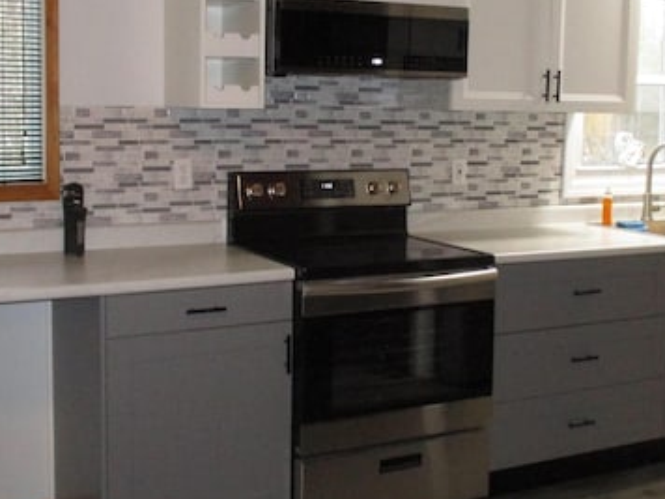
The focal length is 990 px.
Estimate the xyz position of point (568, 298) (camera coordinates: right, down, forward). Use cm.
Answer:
(85, 17, 360)

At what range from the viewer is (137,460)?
287 centimetres

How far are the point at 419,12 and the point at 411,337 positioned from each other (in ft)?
3.70

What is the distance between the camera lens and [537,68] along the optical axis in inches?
149

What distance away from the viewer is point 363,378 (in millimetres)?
3153

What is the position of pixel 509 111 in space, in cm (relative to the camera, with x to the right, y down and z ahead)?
(69, -54, 383)

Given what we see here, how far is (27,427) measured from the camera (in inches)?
132

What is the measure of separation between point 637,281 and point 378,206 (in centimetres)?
102

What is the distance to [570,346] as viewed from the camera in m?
3.62

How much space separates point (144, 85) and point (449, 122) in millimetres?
1287

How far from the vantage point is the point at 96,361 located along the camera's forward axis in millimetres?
2816

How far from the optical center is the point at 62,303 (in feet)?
10.4

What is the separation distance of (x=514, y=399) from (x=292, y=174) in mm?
1124

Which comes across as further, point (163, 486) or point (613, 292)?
point (613, 292)

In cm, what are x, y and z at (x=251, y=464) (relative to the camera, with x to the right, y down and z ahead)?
(-25, 65, 305)

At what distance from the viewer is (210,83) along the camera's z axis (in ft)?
10.9

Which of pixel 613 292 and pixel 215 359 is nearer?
pixel 215 359

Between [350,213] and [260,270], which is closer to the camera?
[260,270]

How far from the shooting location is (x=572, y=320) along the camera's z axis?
142 inches

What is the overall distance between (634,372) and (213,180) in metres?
1.75

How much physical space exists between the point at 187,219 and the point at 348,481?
1.06 metres
